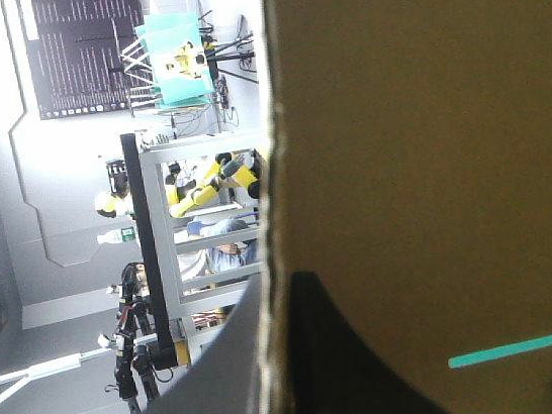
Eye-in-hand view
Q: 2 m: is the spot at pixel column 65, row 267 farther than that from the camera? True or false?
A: True
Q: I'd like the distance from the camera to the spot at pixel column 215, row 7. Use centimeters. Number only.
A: 433.5
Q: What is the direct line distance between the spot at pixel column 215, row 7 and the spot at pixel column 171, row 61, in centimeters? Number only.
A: 121.1
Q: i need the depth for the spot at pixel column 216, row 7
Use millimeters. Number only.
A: 4311
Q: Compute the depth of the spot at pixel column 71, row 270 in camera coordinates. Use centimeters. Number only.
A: 520.2
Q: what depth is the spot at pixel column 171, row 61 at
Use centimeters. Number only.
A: 340.8
